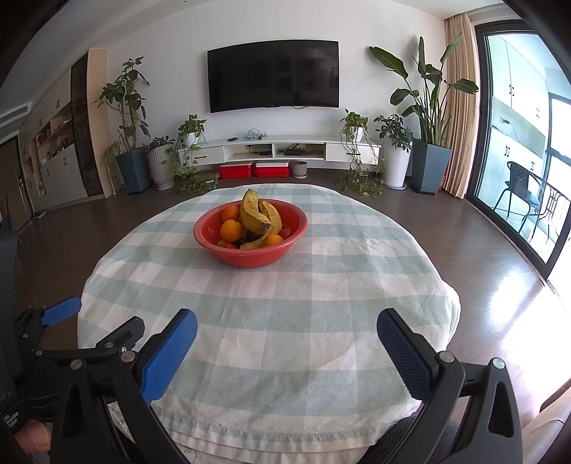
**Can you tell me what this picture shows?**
Black robotic gripper arms with blue pads reach over a table with a checkered cloth and a red bowl of fruit, in a bright living room with potted plants and a television.

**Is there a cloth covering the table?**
Yes, a checkered one.

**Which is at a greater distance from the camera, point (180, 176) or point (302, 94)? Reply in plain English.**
When point (180, 176) and point (302, 94) are compared by camera distance, the farther is point (180, 176).

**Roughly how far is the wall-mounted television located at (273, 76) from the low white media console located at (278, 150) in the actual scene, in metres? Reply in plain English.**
The distance from the wall-mounted television located at (273, 76) to the low white media console located at (278, 150) is 0.81 metres.

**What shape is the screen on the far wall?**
The screen is a wide rectangle.

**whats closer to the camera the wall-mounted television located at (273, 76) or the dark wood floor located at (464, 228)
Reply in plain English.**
Of the dark wood floor located at (464, 228) and the wall-mounted television located at (273, 76), the one nearer the lens is the dark wood floor.

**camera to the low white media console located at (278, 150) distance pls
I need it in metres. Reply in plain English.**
Seen from the camera, the low white media console located at (278, 150) lies at a depth of 2.09 metres.

